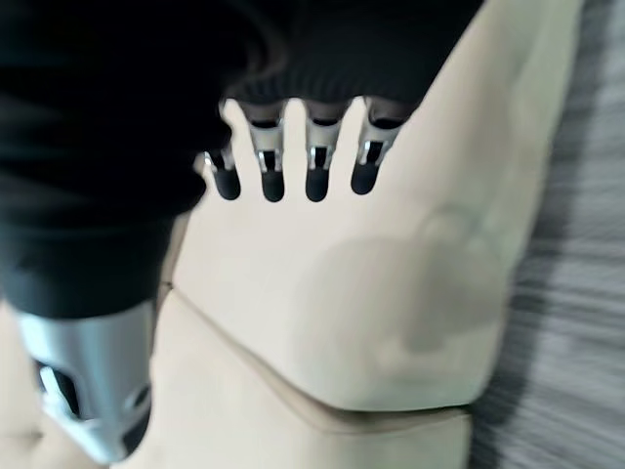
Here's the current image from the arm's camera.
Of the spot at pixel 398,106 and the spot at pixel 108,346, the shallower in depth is the spot at pixel 108,346.
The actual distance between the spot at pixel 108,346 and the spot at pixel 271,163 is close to 118 millimetres.
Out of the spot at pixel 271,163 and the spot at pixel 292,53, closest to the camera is the spot at pixel 292,53.
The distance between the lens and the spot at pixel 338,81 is 76 millimetres.
